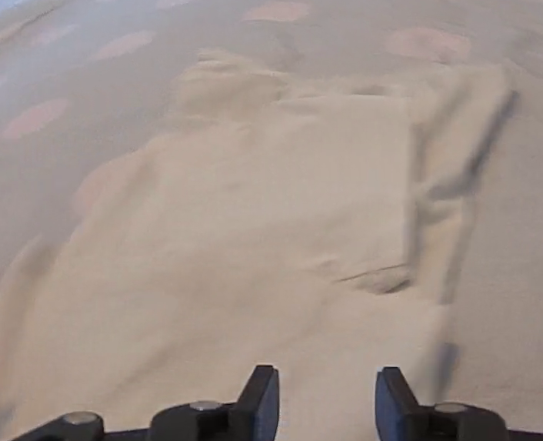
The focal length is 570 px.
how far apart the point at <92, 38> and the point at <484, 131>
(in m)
0.510
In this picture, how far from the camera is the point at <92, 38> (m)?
0.663
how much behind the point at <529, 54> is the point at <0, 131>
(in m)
0.095
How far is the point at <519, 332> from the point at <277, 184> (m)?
0.155
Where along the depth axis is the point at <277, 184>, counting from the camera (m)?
0.323
